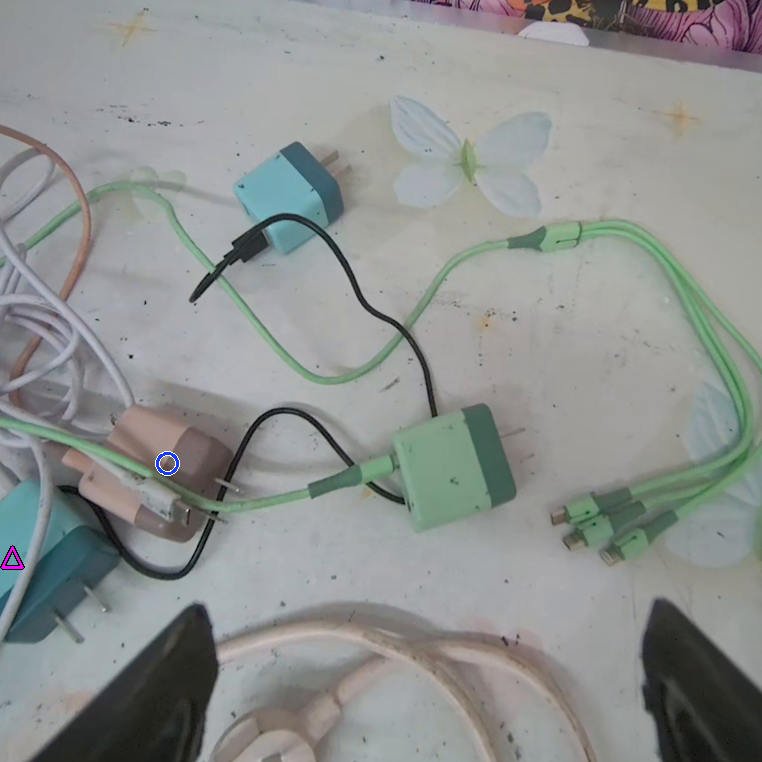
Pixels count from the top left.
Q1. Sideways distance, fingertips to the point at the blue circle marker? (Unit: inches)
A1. left by 4.1

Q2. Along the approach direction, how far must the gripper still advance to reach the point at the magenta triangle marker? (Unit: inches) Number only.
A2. 3.2

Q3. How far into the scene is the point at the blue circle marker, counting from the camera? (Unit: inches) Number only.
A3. 8.4

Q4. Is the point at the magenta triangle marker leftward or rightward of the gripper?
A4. left

